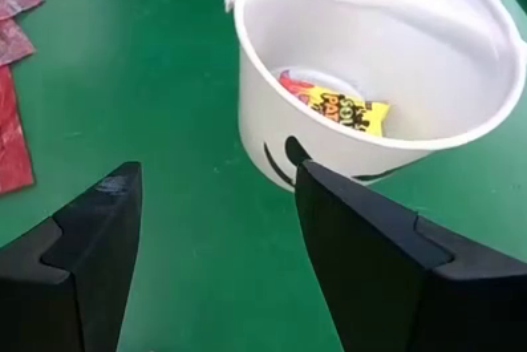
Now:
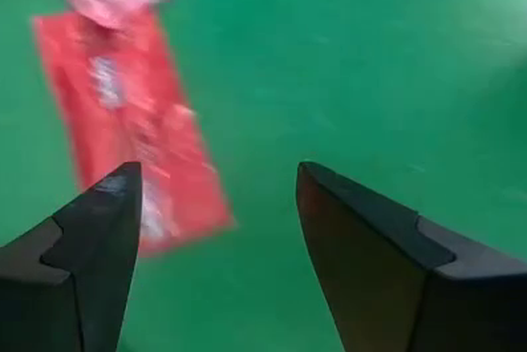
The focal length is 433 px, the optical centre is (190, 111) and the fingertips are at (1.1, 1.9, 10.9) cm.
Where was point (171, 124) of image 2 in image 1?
[7, 131]
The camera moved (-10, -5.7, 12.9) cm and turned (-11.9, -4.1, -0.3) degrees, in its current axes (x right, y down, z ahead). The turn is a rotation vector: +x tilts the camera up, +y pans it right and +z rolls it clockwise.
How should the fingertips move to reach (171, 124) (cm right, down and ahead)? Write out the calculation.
Match in image 1: (7, 131)
Lens distortion: small
Without the rotation = (7, 131) rotated by (11.9, 4.1, 0.3) degrees = (41, 40)
Disparity in x = 41 - 171 = -130 px
Pixels from centre = 41 - 190 = -149 px
Depth = (focal length * move right - pixels from centre * move ahead) / disparity = (433 * (-10) - (-149) * 12.9) / (-130) = (-4330 - (-1922.1)) / (-130) = -2407.9 / (-130) = 18.5 cm
Right of the camera = (x - centre x) * depth / focal length = (171 - 190) * 18.5 / 433 = -0.8 cm
Down from the camera = (y - centre y) * depth / focal length = (124 - 111) * 18.5 / 433 = 0.6 cm
Offset = (right, down, depth) - fingertips = (-0.8, 0.6, 18.5) - (1.1, 1.9, 10.9) = (-1.9, -1.3, 7.6) cm
Between the fingers? no
